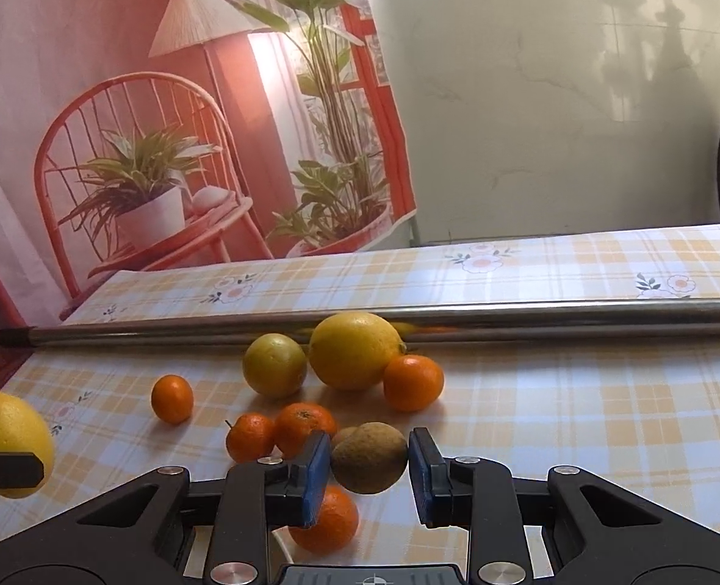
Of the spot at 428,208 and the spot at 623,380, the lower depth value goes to the spot at 623,380.
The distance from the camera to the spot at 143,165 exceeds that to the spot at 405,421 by 48 centimetres.
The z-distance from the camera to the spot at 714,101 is 96 centimetres.
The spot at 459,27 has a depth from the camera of 110 centimetres.
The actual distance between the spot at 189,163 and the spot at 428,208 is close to 80 centimetres.
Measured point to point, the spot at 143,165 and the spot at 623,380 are 81 centimetres apart.
